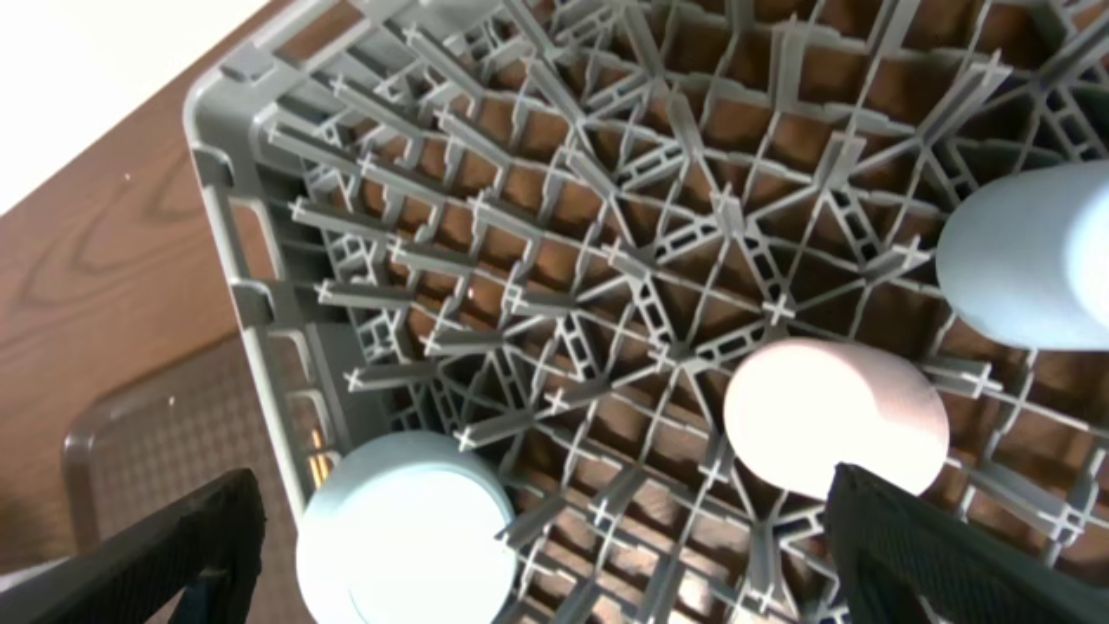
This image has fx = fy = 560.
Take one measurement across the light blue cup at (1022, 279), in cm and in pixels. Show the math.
Real size ~ 6.9 cm
Edge pixels: (1022, 174), (1022, 347)
Apparent size = 347 - 174 = 173 px
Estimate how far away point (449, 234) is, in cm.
38.8
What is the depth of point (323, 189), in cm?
42.1
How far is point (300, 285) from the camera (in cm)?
37.4
